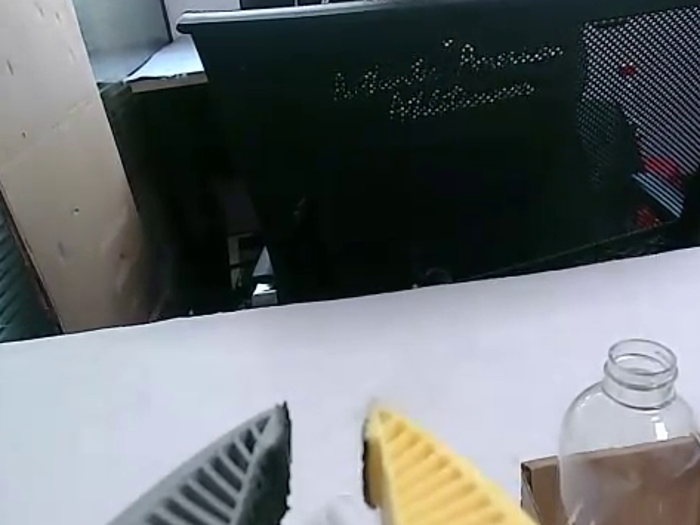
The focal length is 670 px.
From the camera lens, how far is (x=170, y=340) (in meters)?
0.451

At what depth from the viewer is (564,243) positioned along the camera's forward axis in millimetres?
667

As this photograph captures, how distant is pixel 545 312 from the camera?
42.4 centimetres

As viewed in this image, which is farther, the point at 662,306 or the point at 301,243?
the point at 301,243

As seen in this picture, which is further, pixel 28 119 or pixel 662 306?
pixel 28 119

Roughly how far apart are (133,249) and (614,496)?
141.8 cm

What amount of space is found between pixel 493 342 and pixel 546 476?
0.547 feet

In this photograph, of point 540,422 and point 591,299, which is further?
point 591,299

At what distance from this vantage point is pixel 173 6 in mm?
2015

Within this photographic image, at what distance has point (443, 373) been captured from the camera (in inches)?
15.08

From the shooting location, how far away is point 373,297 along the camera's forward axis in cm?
46.9

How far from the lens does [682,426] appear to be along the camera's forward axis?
0.191 metres

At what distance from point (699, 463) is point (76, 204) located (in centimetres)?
123.2

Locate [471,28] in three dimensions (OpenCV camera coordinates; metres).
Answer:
(0.085, -0.163, 0.478)

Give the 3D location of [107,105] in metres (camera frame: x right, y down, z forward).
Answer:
(-0.528, -0.341, 1.467)

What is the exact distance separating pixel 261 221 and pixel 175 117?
48.61 inches

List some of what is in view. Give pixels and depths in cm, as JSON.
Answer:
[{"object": "uncapped bottle", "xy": [628, 481], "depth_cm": 19.4}]

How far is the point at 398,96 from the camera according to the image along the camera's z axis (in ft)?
1.772
